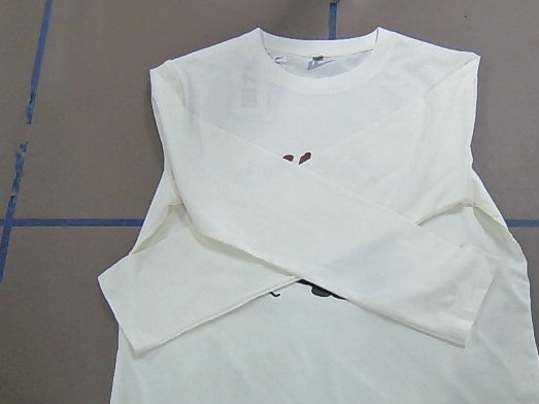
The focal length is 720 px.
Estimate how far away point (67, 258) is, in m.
0.877
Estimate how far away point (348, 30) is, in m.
1.000
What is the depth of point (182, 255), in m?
0.873
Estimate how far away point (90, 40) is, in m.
0.981
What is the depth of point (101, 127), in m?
0.939
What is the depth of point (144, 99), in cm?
95.5
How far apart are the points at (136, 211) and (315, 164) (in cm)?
23.3
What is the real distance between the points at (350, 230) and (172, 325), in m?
0.242
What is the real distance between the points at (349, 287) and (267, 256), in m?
0.107
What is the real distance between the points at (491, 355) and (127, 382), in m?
0.418
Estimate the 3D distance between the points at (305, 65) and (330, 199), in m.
0.210
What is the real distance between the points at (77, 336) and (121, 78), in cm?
36.6
